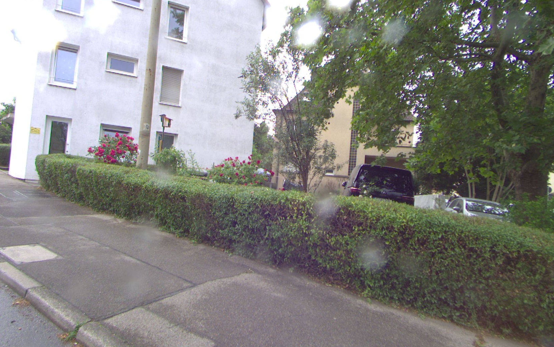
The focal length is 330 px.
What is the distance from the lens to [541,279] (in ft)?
10.1

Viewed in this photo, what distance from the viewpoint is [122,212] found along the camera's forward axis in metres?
7.15

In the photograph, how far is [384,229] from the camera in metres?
3.85

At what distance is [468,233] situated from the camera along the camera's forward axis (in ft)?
11.0

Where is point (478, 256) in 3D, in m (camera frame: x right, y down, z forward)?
(2.02, 0.80, 3.38)

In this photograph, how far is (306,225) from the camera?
4.34 metres

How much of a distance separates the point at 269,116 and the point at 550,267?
5261 millimetres

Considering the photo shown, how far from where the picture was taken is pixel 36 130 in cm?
1178

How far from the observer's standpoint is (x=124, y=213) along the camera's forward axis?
7.00 meters

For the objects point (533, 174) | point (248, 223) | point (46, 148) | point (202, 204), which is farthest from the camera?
point (46, 148)

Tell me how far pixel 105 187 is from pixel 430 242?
663 centimetres

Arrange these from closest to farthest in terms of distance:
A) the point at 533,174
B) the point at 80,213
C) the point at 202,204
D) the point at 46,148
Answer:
1. the point at 202,204
2. the point at 80,213
3. the point at 533,174
4. the point at 46,148

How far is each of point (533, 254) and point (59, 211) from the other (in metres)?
8.31

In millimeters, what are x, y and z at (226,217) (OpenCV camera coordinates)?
(-819, 679, 5212)

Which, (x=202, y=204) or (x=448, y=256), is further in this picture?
(x=202, y=204)

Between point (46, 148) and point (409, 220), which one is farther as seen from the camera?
point (46, 148)

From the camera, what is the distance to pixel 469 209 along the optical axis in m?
11.1

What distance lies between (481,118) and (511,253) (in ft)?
11.8

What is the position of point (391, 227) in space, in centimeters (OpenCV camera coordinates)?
(129, 59, 377)

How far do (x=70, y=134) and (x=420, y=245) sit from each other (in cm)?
1327

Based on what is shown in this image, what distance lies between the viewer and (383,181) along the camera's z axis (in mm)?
9798

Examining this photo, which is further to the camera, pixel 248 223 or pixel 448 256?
pixel 248 223

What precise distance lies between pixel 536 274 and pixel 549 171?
13.6 ft
